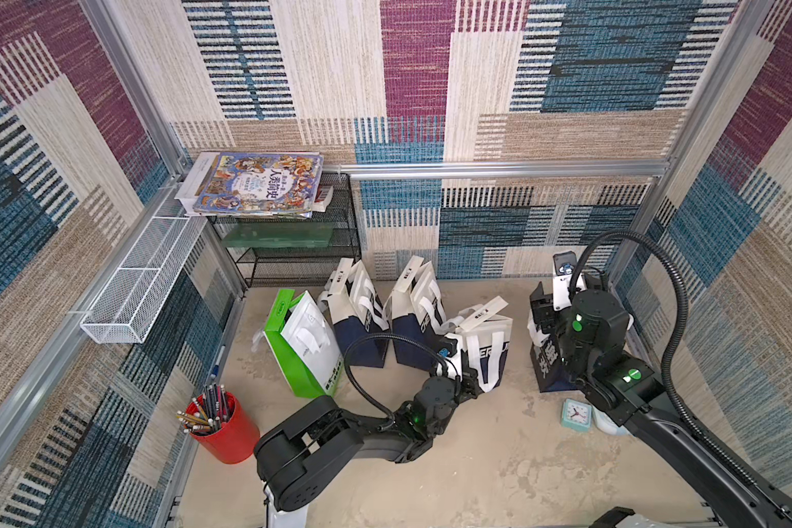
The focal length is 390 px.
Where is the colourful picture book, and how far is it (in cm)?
(257, 183), 81.7 cm
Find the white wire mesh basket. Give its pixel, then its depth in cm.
(128, 307), 72.0 cm
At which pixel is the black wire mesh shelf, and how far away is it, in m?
(264, 267), 1.216 m
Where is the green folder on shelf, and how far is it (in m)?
(248, 234), 1.002 m
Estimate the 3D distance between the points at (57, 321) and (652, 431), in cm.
88.6
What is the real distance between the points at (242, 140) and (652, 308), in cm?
114.4
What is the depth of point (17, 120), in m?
0.567
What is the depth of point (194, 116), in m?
0.860
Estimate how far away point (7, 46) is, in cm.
55.5
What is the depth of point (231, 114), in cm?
85.7
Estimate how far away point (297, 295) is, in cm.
83.1
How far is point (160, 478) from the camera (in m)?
0.877
